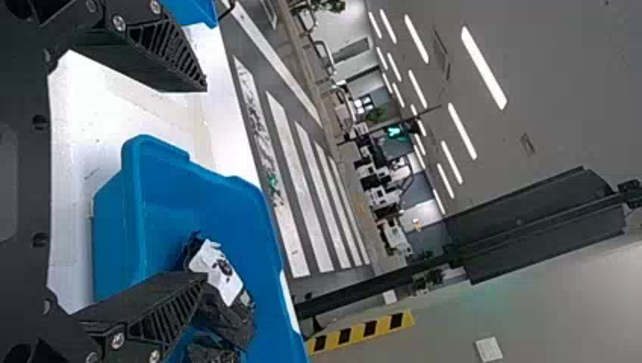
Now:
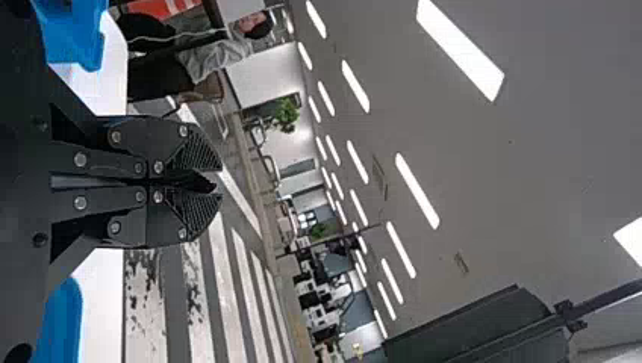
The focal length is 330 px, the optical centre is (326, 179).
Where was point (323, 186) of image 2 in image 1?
[378, 68]
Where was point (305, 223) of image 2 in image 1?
[361, 108]
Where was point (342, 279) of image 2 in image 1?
[401, 161]
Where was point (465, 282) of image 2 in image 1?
[530, 162]
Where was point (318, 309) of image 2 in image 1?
[379, 190]
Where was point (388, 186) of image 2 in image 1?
[451, 64]
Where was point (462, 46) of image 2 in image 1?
out of view
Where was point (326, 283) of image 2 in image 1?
[385, 166]
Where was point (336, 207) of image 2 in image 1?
[393, 90]
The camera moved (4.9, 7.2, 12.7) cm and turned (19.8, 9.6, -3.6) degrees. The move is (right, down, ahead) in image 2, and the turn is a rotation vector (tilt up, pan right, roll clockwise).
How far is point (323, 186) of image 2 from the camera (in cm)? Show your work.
Match in image 1: (378, 68)
Lens distortion: small
With the camera's turn undone = (378, 68) rotated by (-19.8, -9.6, 3.6) degrees = (324, 188)
Shift in y = 188 - 186 = 2 px, too small to triangulate
Depth: about 773.3 cm
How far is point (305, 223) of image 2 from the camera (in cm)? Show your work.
Match in image 1: (361, 108)
Lens distortion: small
With the camera's turn undone = (361, 108) rotated by (-19.8, -9.6, 3.6) degrees = (306, 224)
Shift in x = 306 - 305 = 1 px, too small to triangulate
Depth: about 774.4 cm
